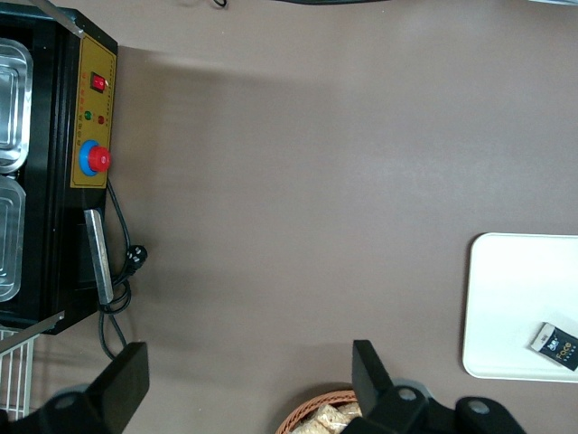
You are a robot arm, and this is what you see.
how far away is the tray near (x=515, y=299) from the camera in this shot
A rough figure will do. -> ~60 cm.
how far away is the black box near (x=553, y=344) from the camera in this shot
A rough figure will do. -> ~59 cm.
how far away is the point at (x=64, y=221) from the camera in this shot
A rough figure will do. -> ~48 cm.
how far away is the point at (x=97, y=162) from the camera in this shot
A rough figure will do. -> ~51 cm.
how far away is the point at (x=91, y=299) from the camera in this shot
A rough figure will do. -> ~57 cm.
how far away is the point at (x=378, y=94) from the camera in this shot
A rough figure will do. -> ~58 cm.
